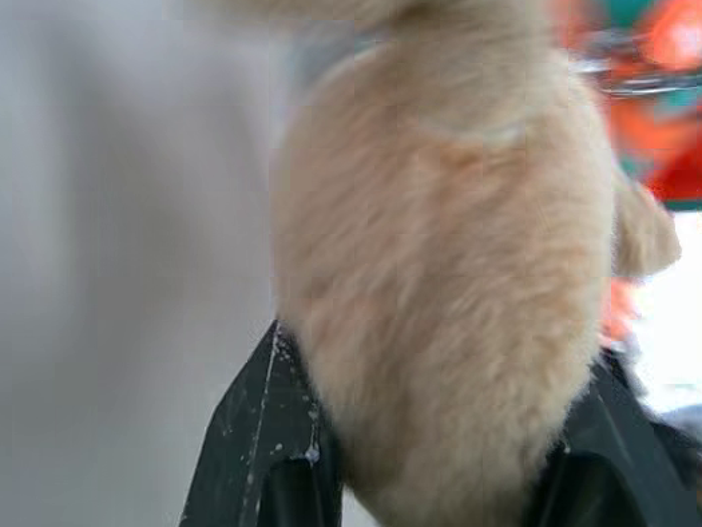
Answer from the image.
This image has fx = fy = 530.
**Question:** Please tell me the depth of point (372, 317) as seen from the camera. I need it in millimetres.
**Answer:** 61 millimetres

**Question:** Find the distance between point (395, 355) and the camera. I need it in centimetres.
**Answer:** 6.1 centimetres

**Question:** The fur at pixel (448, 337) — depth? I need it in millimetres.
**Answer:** 58 millimetres

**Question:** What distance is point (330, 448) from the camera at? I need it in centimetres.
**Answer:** 6.4 centimetres

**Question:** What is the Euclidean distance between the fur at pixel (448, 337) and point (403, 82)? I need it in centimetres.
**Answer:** 2.9 centimetres

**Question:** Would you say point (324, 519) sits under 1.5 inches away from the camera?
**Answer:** no

